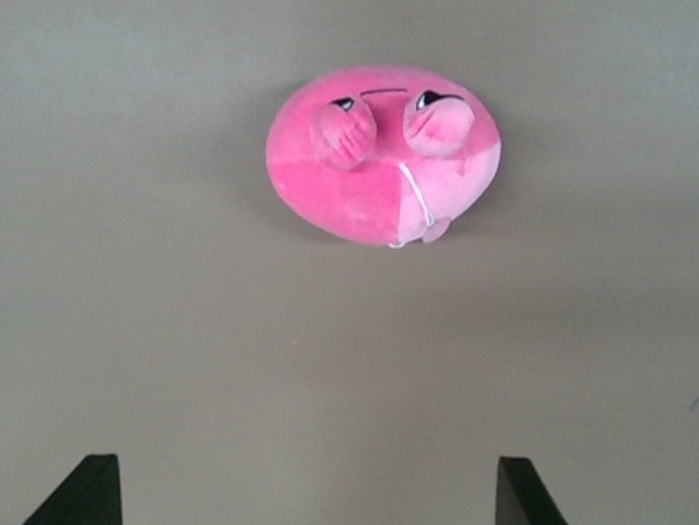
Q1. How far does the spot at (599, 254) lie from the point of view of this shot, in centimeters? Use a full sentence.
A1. The camera is separated from the spot at (599, 254) by 62 cm.

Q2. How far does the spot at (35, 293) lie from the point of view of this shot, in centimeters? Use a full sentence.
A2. The camera is separated from the spot at (35, 293) by 64 cm.

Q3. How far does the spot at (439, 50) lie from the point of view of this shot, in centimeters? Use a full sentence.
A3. The camera is separated from the spot at (439, 50) by 58 cm.

